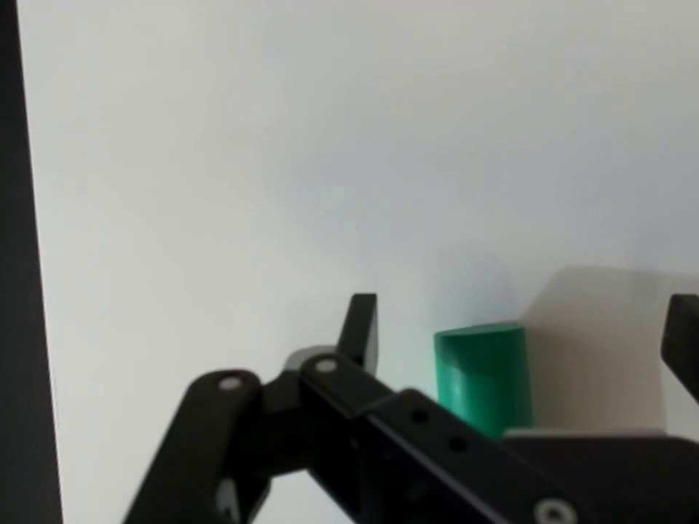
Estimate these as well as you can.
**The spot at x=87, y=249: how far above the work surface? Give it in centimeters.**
About 0.0 cm.

